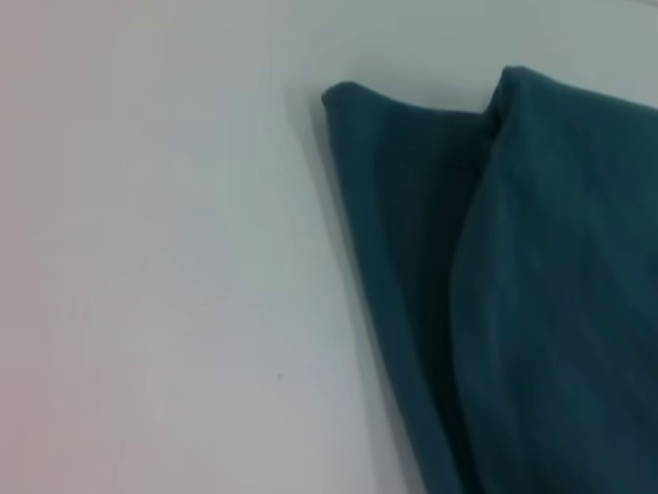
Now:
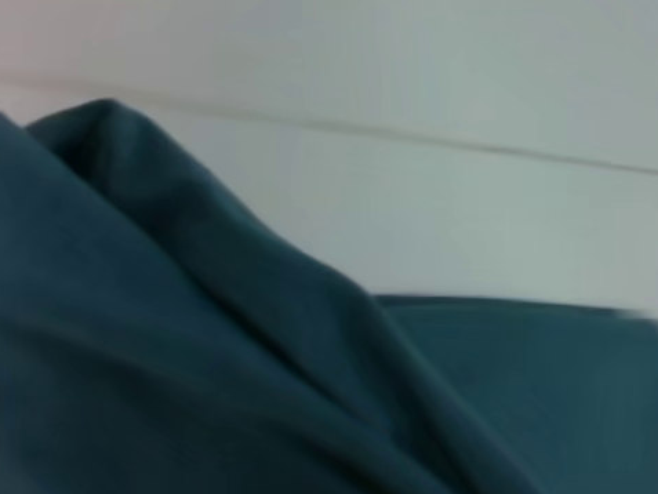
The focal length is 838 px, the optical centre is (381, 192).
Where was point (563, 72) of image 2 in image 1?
out of view
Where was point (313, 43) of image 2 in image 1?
out of view
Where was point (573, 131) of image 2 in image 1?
out of view
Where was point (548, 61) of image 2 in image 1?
out of view
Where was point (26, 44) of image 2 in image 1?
out of view
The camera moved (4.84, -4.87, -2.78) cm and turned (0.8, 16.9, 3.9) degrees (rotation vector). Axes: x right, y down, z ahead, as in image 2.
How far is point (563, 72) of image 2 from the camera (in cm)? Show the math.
Match in image 1: out of view, so can't triangulate
Depth by eye: about 68.6 cm
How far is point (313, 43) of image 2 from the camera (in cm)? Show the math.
Match in image 1: out of view, so can't triangulate
Depth by eye: about 49.6 cm
